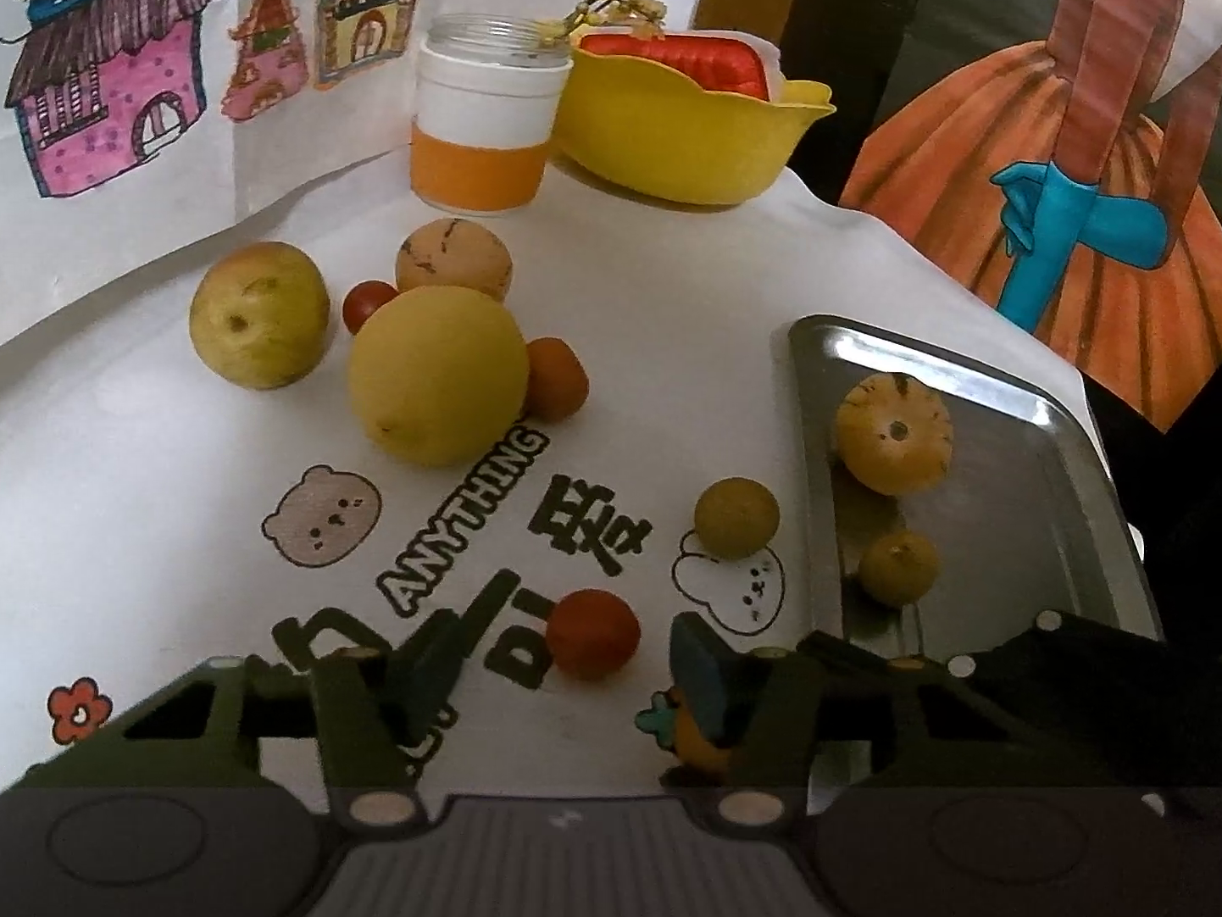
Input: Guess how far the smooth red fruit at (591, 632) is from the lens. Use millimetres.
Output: Measured from the camera, the smooth red fruit at (591, 632) is 161 mm away.
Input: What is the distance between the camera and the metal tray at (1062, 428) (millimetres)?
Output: The camera is separated from the metal tray at (1062, 428) by 287 mm.
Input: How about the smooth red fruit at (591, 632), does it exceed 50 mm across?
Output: No
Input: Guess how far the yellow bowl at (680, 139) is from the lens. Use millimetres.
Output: The yellow bowl at (680, 139) lies at roughly 330 mm from the camera.
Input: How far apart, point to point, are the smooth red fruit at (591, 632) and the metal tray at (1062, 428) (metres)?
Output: The distance of the smooth red fruit at (591, 632) from the metal tray at (1062, 428) is about 0.322 m.
